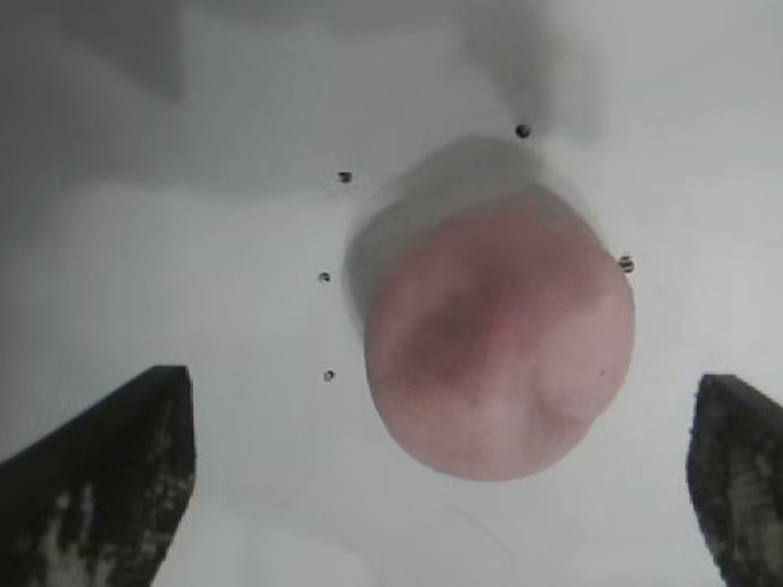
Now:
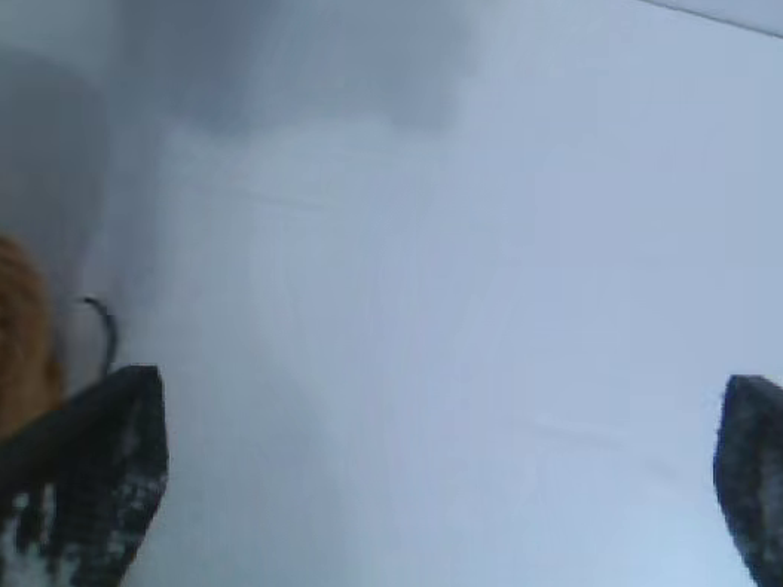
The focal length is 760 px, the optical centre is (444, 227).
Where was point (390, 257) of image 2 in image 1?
out of view
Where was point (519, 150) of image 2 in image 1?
out of view
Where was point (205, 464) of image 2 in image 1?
out of view
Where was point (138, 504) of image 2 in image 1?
on the gripper
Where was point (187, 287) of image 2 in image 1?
out of view
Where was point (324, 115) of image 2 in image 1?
out of view
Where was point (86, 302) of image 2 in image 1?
out of view
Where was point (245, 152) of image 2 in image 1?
out of view
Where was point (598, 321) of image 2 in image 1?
out of view
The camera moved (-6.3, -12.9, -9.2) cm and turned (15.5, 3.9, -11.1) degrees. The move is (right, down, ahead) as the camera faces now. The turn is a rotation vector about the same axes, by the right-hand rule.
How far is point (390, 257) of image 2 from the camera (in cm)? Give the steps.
Same point in image 1: out of view, so can't triangulate
Depth by eye ≈ 29.5 cm
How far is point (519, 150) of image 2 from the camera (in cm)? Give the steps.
Same point in image 1: out of view, so can't triangulate
Depth by eye ≈ 29.8 cm
